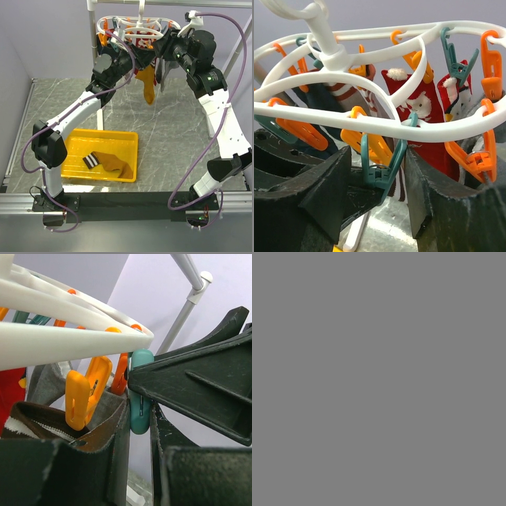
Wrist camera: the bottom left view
Relative to my fingertips, how far to the side is the orange clip at x=85, y=393? Answer: The lateral move that lines the hand up with the orange clip at x=85, y=393 is 3.3 centimeters to the left.
Say whether the teal clip at x=140, y=418 is less than 1 centimeter from the pincer tips. Yes or no? Answer: No.
What's the camera's distance to the orange clip at x=85, y=393? Answer: From the lens, the orange clip at x=85, y=393 is about 12.5 centimeters away.
